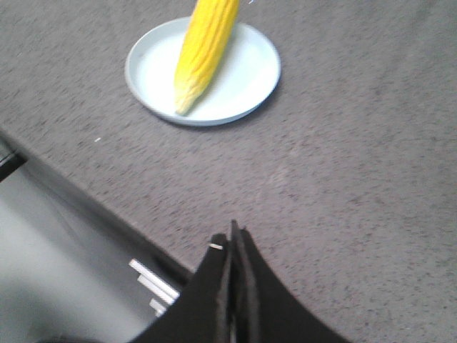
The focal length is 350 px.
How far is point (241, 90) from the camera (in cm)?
42.7
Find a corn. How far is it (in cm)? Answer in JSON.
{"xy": [207, 37], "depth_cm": 40.8}
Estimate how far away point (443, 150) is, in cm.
39.1
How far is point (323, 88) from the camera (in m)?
0.440
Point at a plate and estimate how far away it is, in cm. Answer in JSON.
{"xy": [246, 76], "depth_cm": 44.1}
